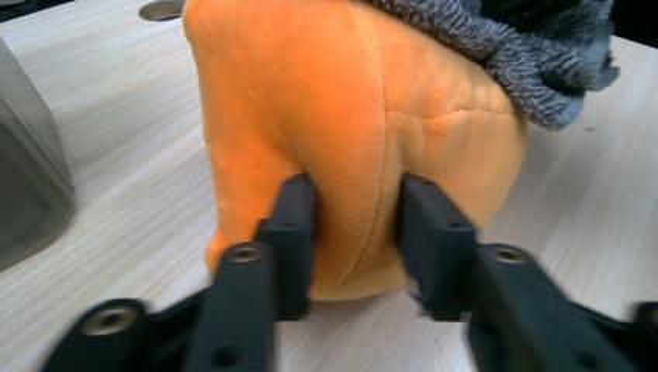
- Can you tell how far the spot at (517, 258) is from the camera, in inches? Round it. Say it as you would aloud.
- three inches
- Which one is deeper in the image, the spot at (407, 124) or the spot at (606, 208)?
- the spot at (606, 208)
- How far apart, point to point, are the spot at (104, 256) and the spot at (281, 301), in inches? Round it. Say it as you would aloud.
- five inches
